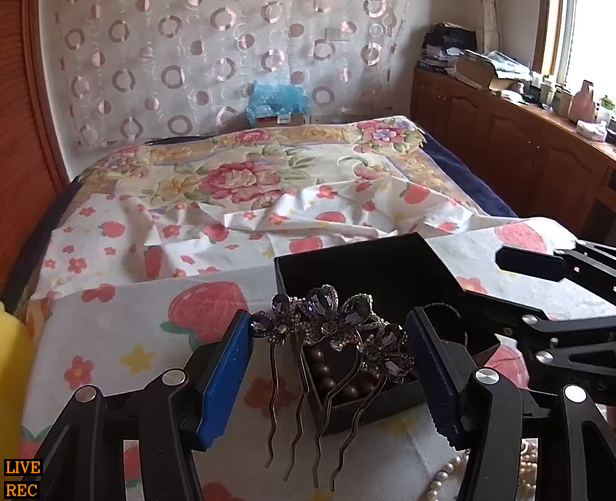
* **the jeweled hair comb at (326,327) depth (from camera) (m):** 0.113
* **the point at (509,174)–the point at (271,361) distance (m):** 1.594
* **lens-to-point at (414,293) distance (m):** 0.274
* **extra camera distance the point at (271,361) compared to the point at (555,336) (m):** 0.128
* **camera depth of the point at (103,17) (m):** 1.184
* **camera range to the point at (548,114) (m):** 1.131
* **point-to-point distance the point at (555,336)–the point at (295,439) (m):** 0.170
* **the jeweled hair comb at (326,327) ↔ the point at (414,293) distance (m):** 0.184
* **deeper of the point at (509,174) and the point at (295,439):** point at (509,174)
